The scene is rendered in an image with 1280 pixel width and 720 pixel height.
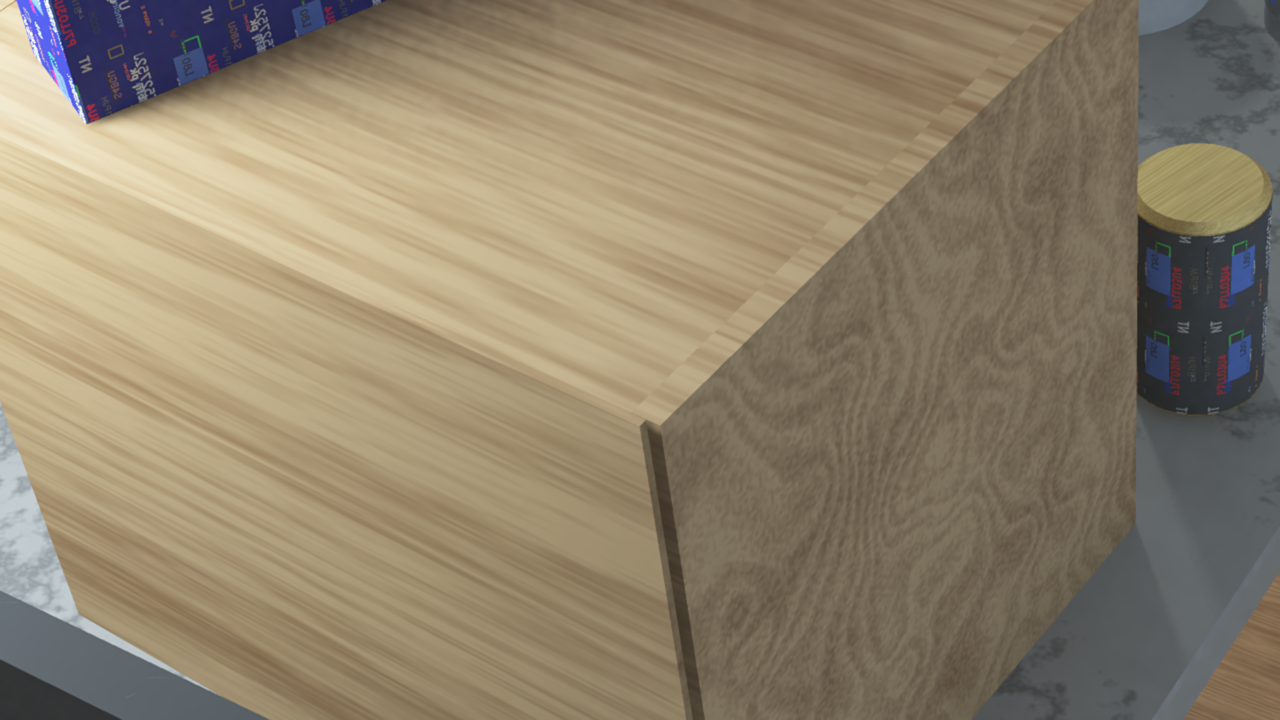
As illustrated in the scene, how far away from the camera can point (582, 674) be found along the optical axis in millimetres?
1048

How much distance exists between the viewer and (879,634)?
1112 millimetres

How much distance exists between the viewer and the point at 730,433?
95.7cm

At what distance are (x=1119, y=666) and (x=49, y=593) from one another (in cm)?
51.2

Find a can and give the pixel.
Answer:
(1202, 278)

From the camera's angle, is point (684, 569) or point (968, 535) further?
point (968, 535)

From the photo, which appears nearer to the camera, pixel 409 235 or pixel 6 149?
pixel 409 235

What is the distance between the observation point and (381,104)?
1.07 metres

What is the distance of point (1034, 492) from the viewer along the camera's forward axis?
118.7 cm

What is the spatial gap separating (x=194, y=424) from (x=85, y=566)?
0.630ft

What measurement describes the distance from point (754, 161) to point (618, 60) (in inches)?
3.42

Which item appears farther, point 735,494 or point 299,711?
point 299,711

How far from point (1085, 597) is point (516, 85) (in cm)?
38.3

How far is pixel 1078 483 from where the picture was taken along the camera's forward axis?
4.013 ft

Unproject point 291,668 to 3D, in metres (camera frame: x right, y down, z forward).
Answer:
(-0.152, 0.135, 1.213)

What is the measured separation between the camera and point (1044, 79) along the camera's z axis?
1056 mm

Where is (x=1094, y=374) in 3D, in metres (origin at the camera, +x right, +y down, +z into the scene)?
(0.196, 0.006, 1.195)

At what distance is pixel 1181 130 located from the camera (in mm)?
1507
